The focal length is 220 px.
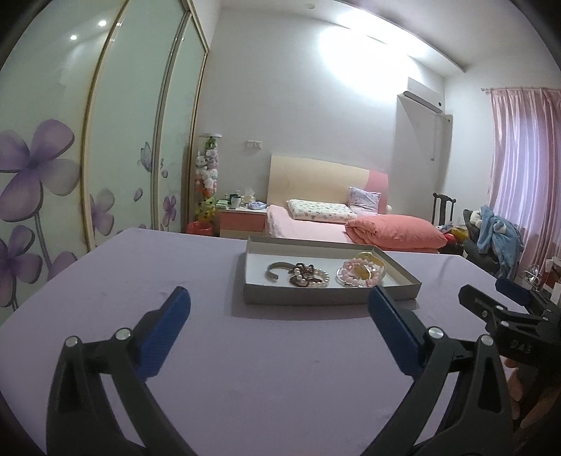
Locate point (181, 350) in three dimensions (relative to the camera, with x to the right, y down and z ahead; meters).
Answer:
(-0.111, 0.136, 0.196)

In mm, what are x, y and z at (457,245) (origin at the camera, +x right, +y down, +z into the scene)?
(2063, 188, 1880)

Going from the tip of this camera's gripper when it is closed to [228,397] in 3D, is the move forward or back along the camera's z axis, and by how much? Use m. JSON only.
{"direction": "forward", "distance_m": 0.021}

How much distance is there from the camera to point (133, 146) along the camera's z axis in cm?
99.0

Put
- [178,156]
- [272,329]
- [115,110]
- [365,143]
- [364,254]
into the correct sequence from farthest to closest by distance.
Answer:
1. [365,143]
2. [178,156]
3. [115,110]
4. [364,254]
5. [272,329]

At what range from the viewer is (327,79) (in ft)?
6.751

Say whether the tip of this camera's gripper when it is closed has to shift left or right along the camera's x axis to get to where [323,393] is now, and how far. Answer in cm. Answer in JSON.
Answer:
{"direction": "right", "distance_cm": 4.4}

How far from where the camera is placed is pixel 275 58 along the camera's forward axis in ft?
6.297

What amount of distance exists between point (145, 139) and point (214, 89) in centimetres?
127.4

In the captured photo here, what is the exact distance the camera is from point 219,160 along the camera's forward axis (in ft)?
7.195

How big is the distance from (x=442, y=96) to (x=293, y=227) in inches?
123.22

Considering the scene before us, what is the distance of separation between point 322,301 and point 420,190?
3082mm

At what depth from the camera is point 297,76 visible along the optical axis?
2.019 m

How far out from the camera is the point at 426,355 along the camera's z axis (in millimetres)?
55

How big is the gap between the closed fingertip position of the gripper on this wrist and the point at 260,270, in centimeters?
28.4

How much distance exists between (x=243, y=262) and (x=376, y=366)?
0.318m

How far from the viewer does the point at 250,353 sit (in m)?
0.213

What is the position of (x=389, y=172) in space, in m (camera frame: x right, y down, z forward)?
(1.415, -0.731, 2.471)

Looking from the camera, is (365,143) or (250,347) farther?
(365,143)

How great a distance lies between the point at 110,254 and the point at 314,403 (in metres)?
0.463

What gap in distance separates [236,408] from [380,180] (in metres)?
2.713

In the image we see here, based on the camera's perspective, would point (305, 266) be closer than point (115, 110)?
Yes

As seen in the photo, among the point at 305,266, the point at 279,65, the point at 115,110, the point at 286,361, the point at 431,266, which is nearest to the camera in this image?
the point at 286,361

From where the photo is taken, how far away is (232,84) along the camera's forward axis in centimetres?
196.0

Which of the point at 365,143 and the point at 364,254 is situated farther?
the point at 365,143

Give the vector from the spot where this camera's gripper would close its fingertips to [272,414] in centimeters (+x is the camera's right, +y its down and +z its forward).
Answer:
(-0.6, 13.2, 1.0)

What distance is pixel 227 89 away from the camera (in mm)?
1973
